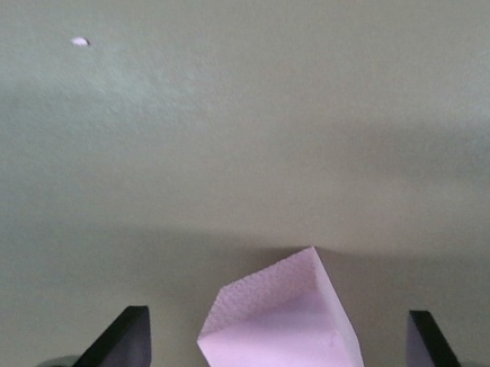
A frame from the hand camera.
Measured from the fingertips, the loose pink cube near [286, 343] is 32 millimeters away.
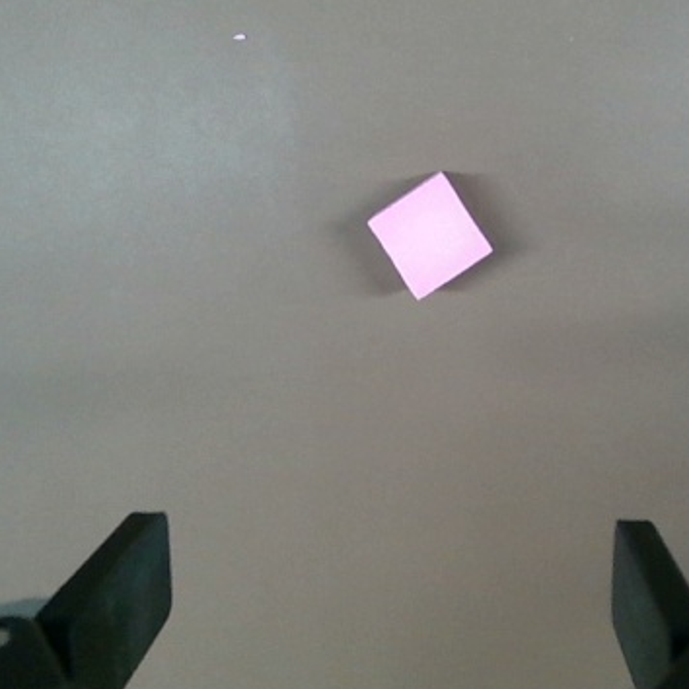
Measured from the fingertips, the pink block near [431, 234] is 342 millimeters away.
